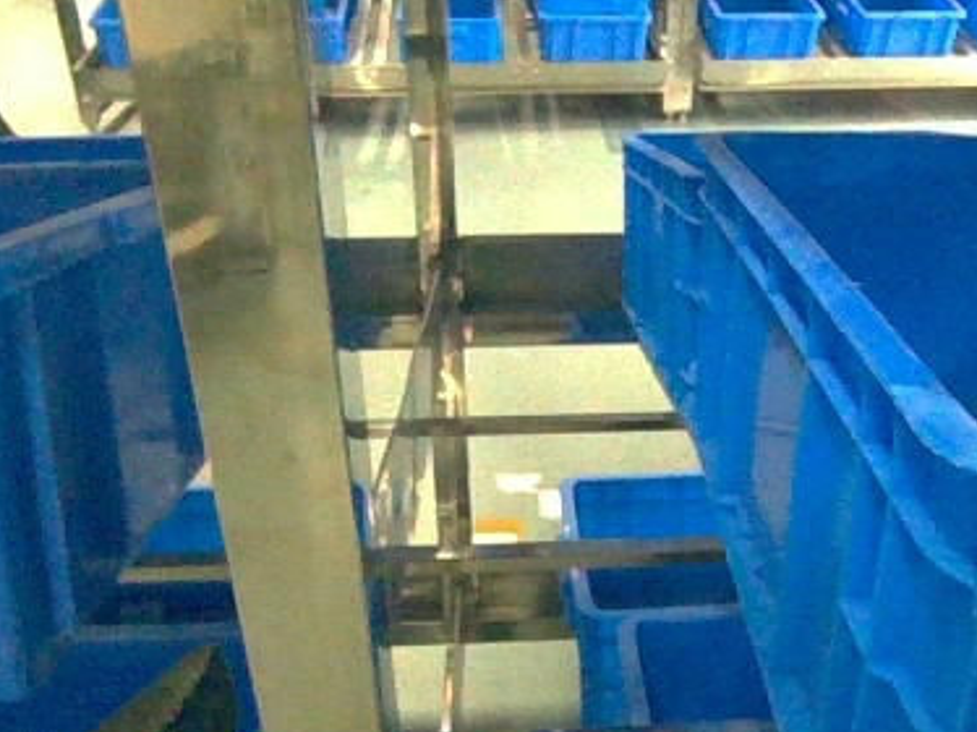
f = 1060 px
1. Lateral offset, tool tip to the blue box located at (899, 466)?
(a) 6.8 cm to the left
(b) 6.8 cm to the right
(b) 6.8 cm to the right
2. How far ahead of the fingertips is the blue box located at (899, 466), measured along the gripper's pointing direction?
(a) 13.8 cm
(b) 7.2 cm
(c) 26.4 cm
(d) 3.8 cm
(a) 13.8 cm
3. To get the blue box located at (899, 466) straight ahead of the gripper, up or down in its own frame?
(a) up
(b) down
(b) down
